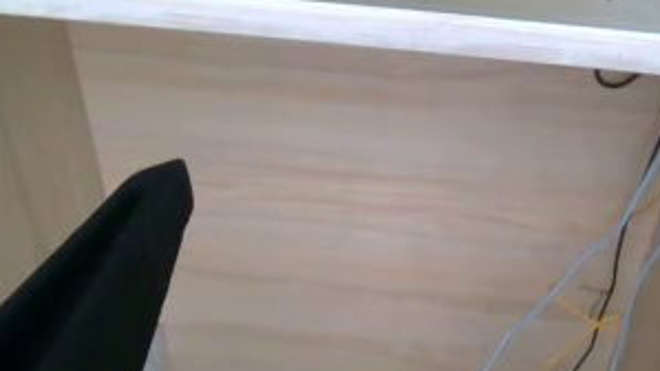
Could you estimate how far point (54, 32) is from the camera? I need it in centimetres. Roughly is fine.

84 cm.

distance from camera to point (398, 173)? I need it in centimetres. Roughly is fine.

89 cm.

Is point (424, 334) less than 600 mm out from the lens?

No.

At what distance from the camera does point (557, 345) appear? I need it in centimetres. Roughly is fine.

99 cm.

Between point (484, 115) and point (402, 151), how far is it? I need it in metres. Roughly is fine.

0.11 m.

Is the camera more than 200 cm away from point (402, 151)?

No.

